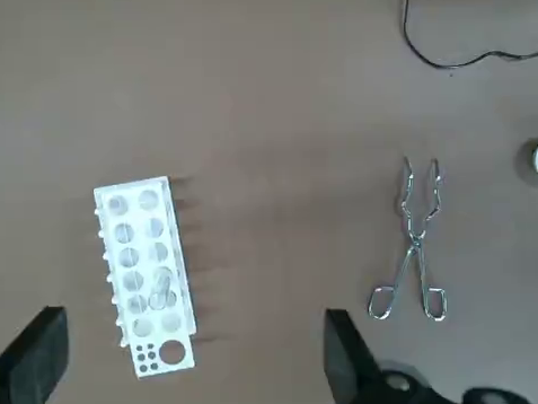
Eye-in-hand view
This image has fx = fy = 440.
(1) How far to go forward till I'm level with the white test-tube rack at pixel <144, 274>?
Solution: 0.332 m.
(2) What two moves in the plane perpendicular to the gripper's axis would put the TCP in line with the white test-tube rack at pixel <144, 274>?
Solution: The gripper should go 0.085 m to the left and 0.109 m down.
